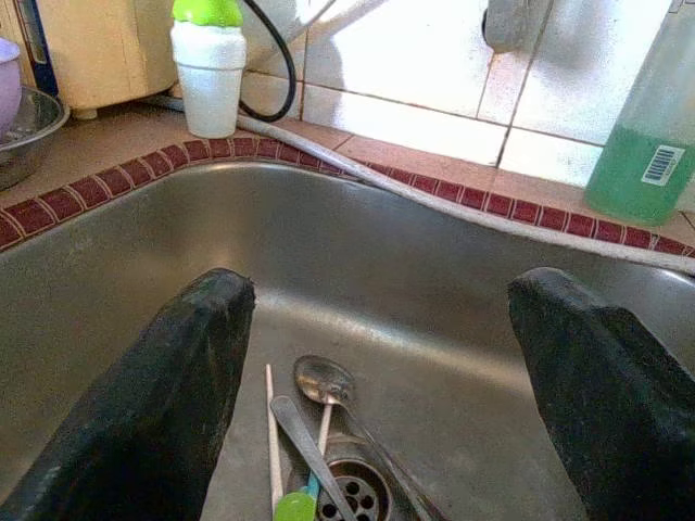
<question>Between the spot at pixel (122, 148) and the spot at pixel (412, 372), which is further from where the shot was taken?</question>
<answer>The spot at pixel (412, 372).</answer>
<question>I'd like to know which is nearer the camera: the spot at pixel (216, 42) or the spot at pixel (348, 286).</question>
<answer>The spot at pixel (216, 42).</answer>
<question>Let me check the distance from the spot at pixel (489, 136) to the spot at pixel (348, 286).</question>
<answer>17.7 centimetres.</answer>
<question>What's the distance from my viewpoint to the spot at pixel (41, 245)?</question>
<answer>22.9 centimetres.</answer>
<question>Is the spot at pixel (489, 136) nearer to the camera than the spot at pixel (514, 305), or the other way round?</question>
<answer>The spot at pixel (514, 305).</answer>
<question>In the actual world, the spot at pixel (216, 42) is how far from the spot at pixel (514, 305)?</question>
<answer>28.9 centimetres.</answer>
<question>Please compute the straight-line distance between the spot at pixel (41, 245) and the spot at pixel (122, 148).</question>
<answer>10.6 centimetres.</answer>
